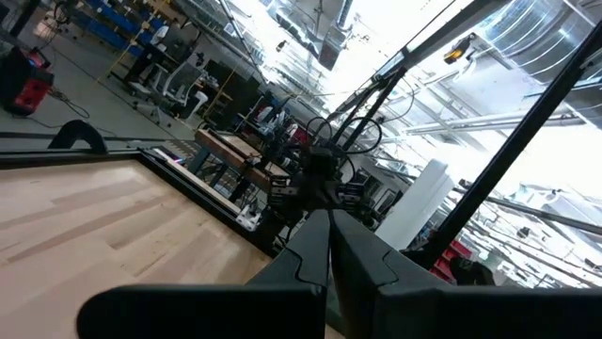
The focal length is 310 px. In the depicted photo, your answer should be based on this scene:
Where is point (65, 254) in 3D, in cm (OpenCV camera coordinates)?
(-27.4, 9.5, 34.8)

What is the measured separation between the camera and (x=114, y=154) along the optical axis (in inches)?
25.06

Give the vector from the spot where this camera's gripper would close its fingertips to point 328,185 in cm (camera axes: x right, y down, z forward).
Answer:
(4.4, 1.0, 53.4)

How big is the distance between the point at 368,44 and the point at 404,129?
1.505m

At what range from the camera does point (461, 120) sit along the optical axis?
4238 millimetres

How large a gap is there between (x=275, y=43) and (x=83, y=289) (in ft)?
16.884

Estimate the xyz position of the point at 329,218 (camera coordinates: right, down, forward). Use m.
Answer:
(0.008, 0.015, 0.097)

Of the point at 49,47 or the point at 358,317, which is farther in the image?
the point at 49,47

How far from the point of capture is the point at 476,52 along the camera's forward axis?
10.572 feet

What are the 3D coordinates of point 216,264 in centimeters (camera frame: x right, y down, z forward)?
(-15.7, 16.7, 55.3)

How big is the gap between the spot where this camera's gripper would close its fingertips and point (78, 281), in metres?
0.351

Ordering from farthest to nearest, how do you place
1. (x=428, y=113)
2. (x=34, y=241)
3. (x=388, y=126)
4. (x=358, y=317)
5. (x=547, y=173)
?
(x=388, y=126) > (x=428, y=113) > (x=547, y=173) > (x=34, y=241) > (x=358, y=317)

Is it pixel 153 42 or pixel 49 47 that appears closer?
pixel 49 47

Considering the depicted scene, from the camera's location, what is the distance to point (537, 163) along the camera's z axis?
384.8 centimetres

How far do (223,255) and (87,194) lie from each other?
0.255 meters

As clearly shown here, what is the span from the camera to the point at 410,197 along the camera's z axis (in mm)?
5032

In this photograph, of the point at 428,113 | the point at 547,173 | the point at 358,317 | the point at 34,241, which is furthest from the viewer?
the point at 428,113

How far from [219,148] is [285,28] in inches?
145.87

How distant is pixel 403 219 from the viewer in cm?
504.1

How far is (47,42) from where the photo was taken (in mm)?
4165

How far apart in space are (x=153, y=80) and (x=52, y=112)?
2340mm

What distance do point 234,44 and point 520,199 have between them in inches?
193.45

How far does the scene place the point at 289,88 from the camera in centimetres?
508.7

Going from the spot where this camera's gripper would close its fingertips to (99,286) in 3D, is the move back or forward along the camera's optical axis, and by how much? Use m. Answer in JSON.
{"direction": "forward", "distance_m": 0.231}

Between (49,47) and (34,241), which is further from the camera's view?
(49,47)

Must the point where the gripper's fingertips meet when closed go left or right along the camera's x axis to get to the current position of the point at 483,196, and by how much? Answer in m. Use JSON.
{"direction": "right", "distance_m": 0.430}

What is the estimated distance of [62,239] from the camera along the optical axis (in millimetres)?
364
